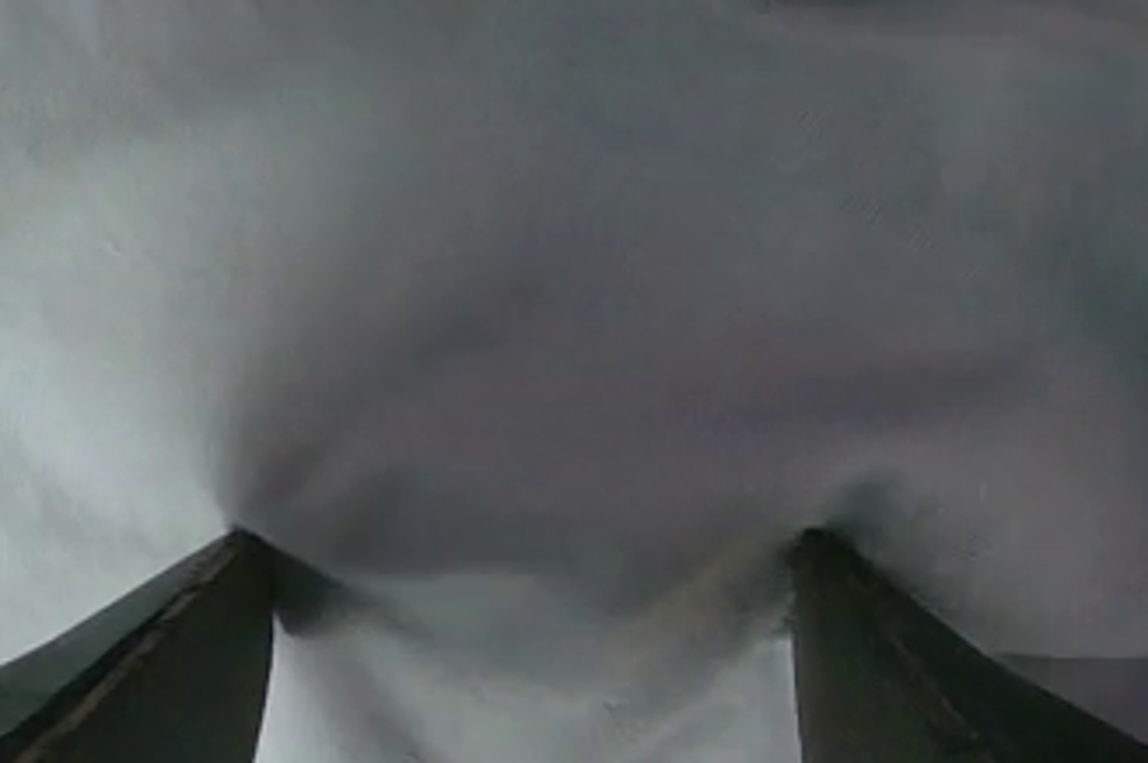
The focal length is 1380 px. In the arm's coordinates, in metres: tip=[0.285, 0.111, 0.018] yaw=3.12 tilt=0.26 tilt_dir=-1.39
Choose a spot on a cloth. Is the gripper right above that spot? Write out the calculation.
Cloth: at (526, 92)
Where the gripper would land: (525, 569)
Error right in the picture ≈ 0.002 m
Error up in the picture ≈ 0.055 m
Picture right, in the arm's axes = (cos(yaw), sin(yaw)) = (cos(3.12), sin(3.12)) = (-1.000, 0.022)
Picture up, in the arm's axes = (-sin(yaw), cos(yaw)) = (-0.022, -1.000)
Move = error right × picture right + error up × picture up = 0.002 × (-1.000, 0.022) + 0.055 × (-0.022, -1.000) = (-0.003, -0.055) m
New position = tip + move = (0.285, 0.111) + (-0.003, -0.055) = (0.282, 0.056) m
Length of the move = √((-0.003)² + (-0.055)²) = 0.055 m
Lined up (within 0.02 m)? 0.055 ≥ 0.02, so no
